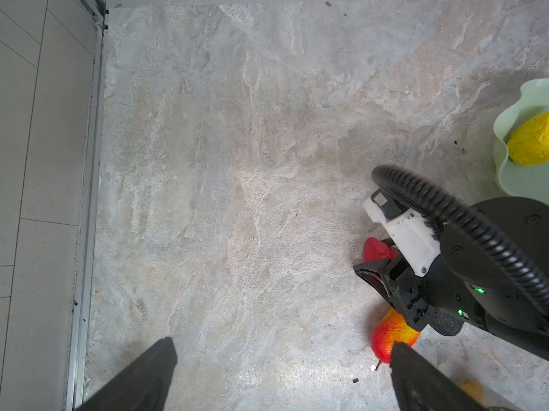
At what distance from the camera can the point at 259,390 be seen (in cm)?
31.6

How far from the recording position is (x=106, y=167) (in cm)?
37.4

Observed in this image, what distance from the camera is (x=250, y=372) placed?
1.050ft

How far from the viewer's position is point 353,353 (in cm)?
32.0

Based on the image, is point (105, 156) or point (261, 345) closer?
point (261, 345)

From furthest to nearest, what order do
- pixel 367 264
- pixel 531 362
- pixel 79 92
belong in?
1. pixel 79 92
2. pixel 531 362
3. pixel 367 264

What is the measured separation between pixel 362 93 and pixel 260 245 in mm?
286

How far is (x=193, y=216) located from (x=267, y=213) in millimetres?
112

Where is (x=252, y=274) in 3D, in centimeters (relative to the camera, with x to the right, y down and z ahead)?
(-3.2, 9.6, 34.1)

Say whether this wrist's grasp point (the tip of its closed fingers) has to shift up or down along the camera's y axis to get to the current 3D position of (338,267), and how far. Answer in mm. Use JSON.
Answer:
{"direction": "down", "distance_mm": 34}

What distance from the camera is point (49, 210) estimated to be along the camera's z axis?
0.355 metres

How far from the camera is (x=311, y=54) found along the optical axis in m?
0.395

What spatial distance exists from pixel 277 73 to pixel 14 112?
363 mm

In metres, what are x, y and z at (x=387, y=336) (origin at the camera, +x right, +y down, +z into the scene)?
(0.150, 0.162, 0.292)

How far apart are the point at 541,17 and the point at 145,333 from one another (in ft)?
2.669

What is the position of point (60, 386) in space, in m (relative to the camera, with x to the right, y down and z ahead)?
(-0.319, 0.255, 0.352)

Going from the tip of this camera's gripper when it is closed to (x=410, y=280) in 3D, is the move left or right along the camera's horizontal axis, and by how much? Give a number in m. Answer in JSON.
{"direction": "right", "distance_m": 0.138}

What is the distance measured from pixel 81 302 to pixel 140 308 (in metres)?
0.100

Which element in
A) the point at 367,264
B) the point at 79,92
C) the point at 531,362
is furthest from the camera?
the point at 79,92

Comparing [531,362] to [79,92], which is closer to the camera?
[531,362]

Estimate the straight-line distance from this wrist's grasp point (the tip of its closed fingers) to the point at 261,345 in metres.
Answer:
0.270

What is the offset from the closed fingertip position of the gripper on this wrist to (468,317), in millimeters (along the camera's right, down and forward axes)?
(164, 36, 95)

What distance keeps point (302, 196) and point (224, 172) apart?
0.126 meters

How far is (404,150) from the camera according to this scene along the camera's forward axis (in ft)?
1.199

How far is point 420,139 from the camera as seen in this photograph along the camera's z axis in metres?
0.368

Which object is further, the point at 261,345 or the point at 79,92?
the point at 79,92

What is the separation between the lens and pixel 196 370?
1.059 feet
